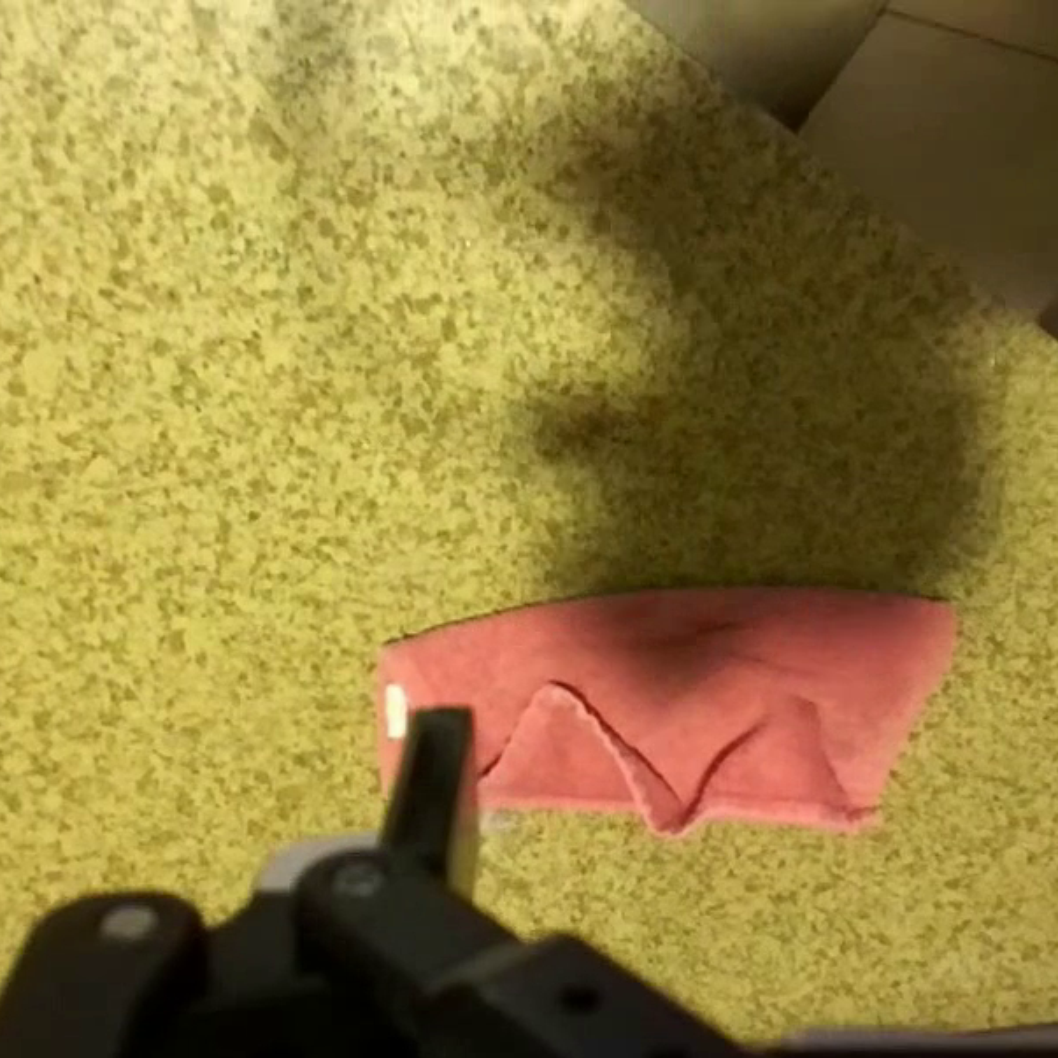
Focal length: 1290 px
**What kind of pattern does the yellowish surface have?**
Speckled, with darker flecks

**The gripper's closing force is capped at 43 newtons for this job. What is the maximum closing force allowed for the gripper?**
43 newtons

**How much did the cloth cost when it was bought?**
Can't tell from the photo

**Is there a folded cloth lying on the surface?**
Yes, there is.

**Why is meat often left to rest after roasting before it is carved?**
Resting helps the meat hold on to its juices when it is cut.

**Estimate the physical length of the pink towel at [723, 639] from the picture. [centimetres] A rough figure will do.**
~26 centimeters.

